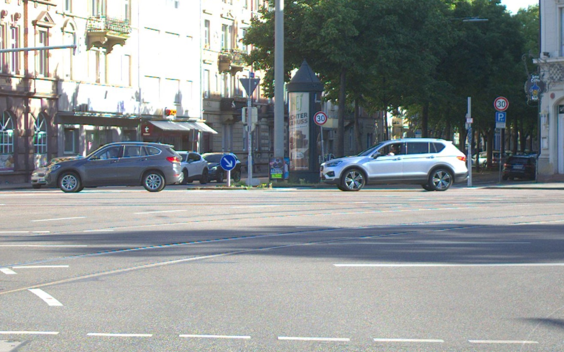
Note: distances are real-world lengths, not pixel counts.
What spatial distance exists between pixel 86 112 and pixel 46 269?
60.8 m

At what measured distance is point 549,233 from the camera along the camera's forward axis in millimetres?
22446

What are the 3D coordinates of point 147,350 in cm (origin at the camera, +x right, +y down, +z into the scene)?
(-92, 119, 1025)

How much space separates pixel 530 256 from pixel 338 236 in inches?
141

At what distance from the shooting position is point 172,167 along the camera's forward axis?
155ft

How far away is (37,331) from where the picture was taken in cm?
1108

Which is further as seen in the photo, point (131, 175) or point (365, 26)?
point (365, 26)

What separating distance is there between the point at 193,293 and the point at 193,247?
5.69 metres

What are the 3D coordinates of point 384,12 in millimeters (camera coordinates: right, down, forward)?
(4716, -7448, 68163)

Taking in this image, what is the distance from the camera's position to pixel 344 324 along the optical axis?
12.0 m

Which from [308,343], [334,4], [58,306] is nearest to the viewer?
[308,343]

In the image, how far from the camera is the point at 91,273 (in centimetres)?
1560

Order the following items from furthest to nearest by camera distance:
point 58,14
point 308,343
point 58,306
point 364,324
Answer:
point 58,14 > point 58,306 > point 364,324 > point 308,343

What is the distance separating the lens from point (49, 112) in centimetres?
7399

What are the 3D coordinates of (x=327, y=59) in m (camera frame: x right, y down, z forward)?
(2.18, -5.55, 71.00)

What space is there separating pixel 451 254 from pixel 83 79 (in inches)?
2390

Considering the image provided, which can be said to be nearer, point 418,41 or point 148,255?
point 148,255

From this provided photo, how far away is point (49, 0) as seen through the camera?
7418cm

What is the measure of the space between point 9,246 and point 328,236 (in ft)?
15.6

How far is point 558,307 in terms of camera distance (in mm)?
13181

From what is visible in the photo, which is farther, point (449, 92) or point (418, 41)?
point (449, 92)

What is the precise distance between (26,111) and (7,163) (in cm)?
402

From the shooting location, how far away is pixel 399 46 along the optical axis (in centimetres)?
6877
